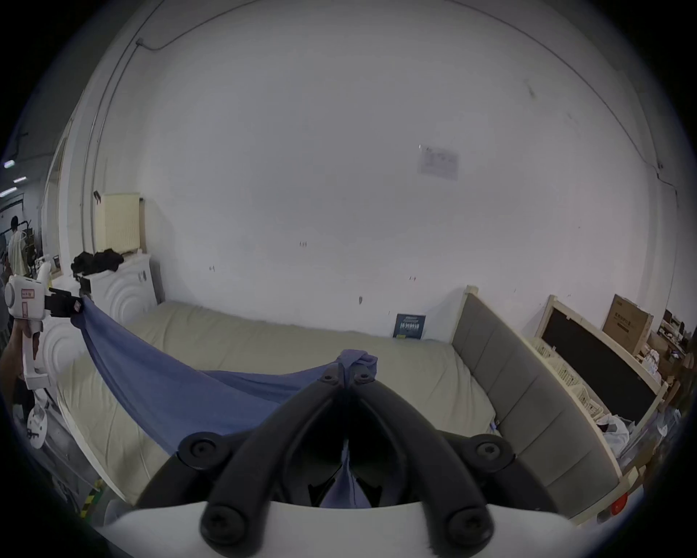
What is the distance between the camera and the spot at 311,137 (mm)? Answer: roughly 915 millimeters
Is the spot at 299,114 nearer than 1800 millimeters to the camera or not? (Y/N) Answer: Y
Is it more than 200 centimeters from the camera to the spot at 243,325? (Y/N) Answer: N
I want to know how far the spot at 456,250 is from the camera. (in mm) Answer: roughly 1036 millimeters
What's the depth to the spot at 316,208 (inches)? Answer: roughly 40.7 inches
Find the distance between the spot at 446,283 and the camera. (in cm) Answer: roughly 109.6 centimeters
